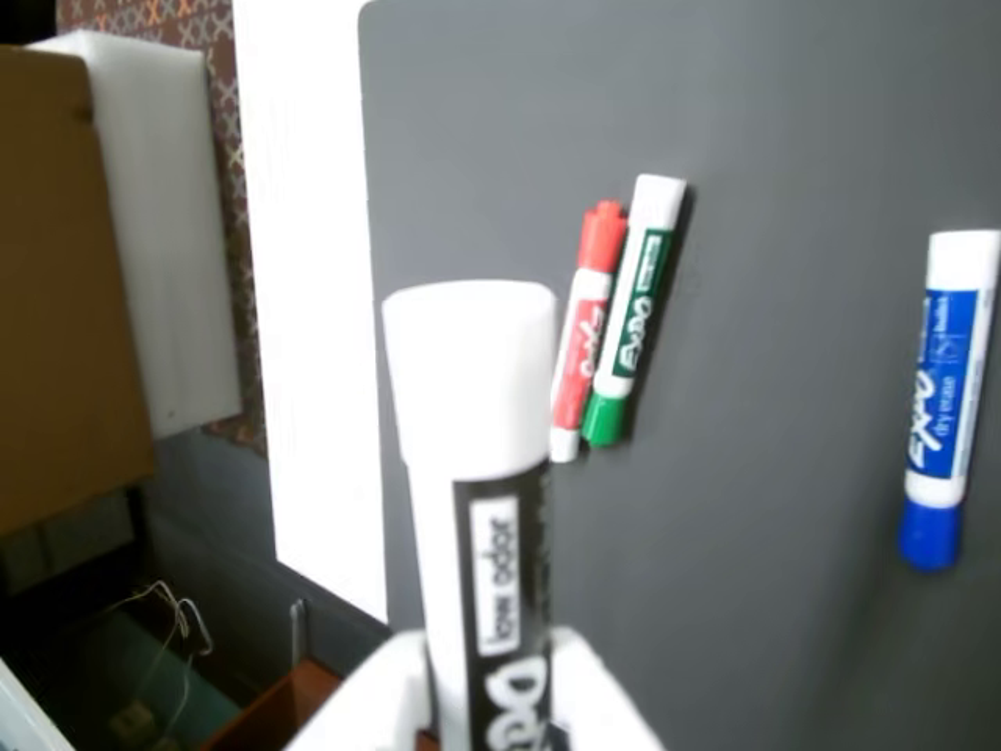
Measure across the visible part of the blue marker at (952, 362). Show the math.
True size ≈ 12.2 cm
Edge pixels: (930, 572), (966, 230)
Size in pixels = √((966 − 930)² + (572 − 230)²) = 344 px
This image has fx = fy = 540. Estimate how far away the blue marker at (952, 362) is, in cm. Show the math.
Distance = focal length × true size / size in pixels = 540 × 12.2 / 344 = 19.2 cm
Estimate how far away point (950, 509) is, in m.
0.19
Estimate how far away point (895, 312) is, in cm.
19.5
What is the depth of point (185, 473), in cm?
199.2
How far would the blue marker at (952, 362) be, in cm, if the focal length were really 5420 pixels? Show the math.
Distance = focal length × true size / size in pixels = 5420 × 12.2 / 344 = 192.2 cm
